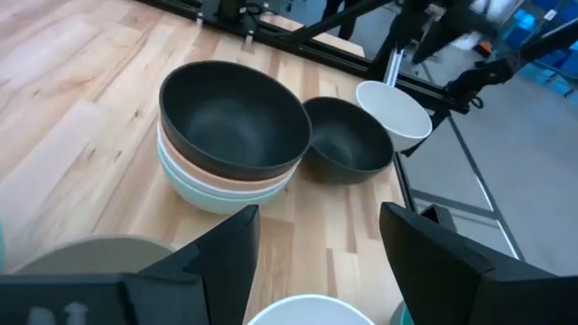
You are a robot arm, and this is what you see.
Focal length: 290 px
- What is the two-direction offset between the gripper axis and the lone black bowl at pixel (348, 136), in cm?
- right 8.1 centimetres; down 6.5 centimetres
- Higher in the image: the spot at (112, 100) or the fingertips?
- the spot at (112, 100)
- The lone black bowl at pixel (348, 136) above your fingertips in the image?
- yes
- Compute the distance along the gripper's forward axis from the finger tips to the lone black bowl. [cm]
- about 37.3 centimetres
